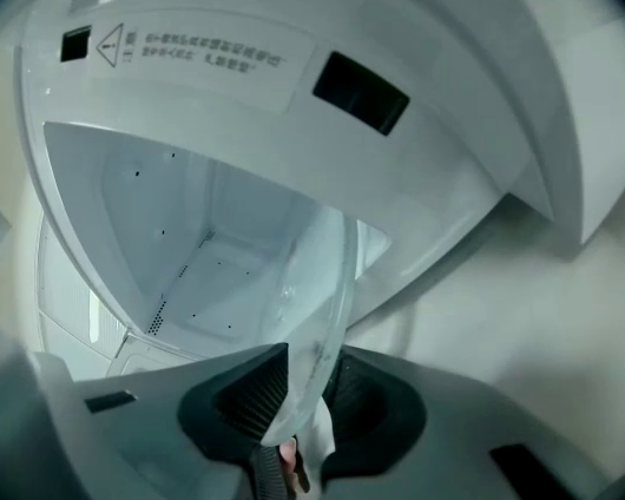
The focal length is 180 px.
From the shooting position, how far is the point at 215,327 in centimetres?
25.7

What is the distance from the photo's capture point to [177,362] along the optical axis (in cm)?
19.5

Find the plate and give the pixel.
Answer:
(320, 300)

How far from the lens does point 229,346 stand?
250 millimetres

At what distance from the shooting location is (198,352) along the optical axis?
0.219 m

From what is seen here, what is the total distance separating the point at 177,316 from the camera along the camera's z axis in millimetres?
234

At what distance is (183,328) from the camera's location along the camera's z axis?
228 millimetres
